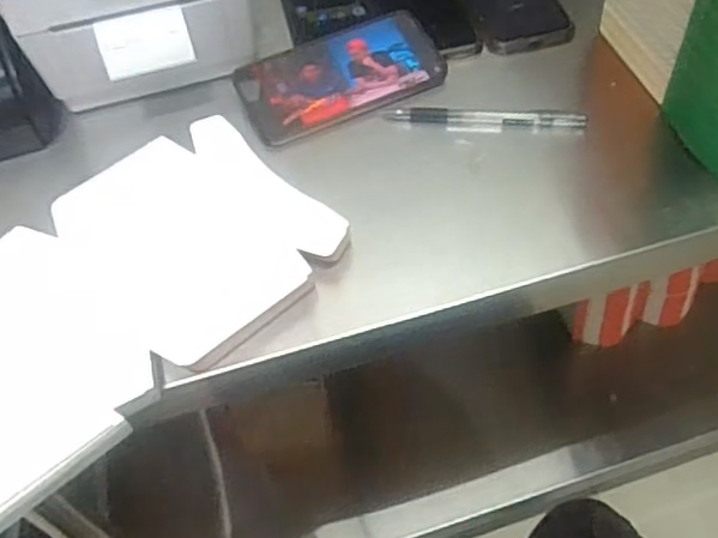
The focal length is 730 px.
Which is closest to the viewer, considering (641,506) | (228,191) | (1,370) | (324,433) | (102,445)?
(102,445)

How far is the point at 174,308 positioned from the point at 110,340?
0.137ft

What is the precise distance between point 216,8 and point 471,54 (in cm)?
21.2

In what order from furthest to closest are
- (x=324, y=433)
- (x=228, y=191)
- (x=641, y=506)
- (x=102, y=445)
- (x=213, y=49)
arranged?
(x=641, y=506), (x=324, y=433), (x=213, y=49), (x=228, y=191), (x=102, y=445)

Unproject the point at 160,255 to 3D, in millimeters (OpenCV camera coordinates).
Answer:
(-131, -10, 506)

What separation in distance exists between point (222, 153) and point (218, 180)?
0.025 m

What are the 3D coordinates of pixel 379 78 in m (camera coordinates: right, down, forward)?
(0.018, -0.155, 0.591)

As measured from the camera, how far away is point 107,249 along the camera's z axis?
1.691 ft

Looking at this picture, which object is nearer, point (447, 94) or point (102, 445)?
point (102, 445)

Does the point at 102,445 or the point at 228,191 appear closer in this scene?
the point at 102,445

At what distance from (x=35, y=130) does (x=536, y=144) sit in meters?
0.385

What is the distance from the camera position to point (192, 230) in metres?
0.512

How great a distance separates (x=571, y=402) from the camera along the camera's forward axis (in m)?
1.385

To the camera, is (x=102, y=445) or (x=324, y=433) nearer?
(x=102, y=445)

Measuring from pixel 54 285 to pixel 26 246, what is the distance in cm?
3.8

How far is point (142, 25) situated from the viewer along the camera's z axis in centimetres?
55.0

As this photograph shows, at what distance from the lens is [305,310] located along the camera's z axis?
493 mm

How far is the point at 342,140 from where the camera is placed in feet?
1.894

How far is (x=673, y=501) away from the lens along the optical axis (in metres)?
1.211

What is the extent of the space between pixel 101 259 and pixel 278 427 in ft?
1.837

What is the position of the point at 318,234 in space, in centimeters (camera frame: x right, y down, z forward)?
(-2.6, -2.4, 49.1)

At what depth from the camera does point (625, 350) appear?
4.243 feet

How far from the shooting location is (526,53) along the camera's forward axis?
61.7 centimetres
